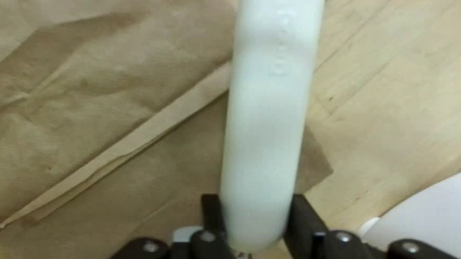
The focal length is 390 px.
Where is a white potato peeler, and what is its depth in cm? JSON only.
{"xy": [270, 109], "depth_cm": 14.1}
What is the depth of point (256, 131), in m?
0.145
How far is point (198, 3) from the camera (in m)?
0.175
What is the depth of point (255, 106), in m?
0.142
